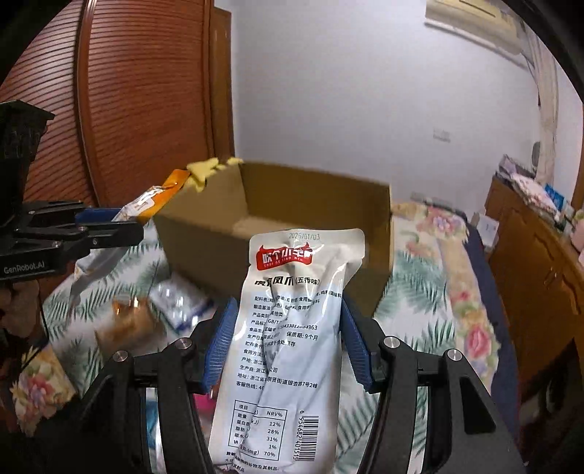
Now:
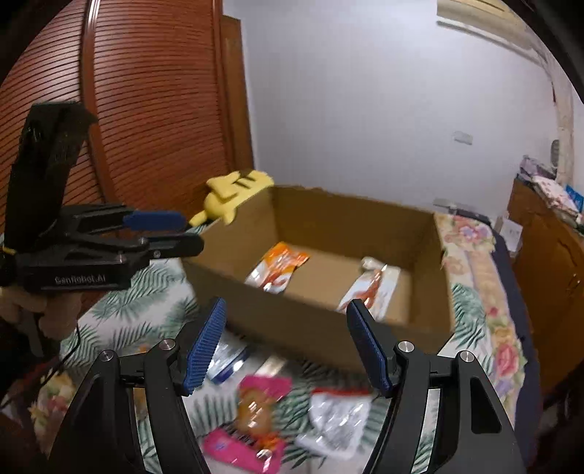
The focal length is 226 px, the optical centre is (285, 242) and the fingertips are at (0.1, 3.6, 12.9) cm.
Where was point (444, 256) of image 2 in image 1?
[392, 220]
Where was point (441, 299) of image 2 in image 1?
[387, 244]
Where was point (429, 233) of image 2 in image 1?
[383, 202]
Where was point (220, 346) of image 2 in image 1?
[183, 299]
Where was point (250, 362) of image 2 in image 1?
[210, 313]
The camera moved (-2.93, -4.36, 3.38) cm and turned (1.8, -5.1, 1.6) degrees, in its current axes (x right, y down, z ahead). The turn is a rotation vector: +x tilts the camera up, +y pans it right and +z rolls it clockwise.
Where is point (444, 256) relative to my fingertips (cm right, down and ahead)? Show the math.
Match in image 1: (392, 220)
Lens distortion: too large to triangulate
Estimated depth ≈ 21.0 cm
Right of the camera ≈ 18.0 cm
Down from the camera ≈ 1.5 cm
Offset = (right, down, depth) - fingertips = (18.0, 1.5, 21.0) - (0.1, 3.6, 12.9) = (17.9, -2.1, 8.1) cm
If I closed now, would that point be between the fingertips? no
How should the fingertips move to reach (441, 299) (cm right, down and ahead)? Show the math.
Match in image 1: (387, 244)
Lens distortion: too large to triangulate
Estimated depth ≈ 17.5 cm
Right of the camera ≈ 15.1 cm
Down from the camera ≈ 5.5 cm
Offset = (right, down, depth) - fingertips = (15.1, 5.5, 17.5) - (0.1, 3.6, 12.9) = (15.0, 1.9, 4.6) cm
If I closed now, would that point be between the fingertips? no
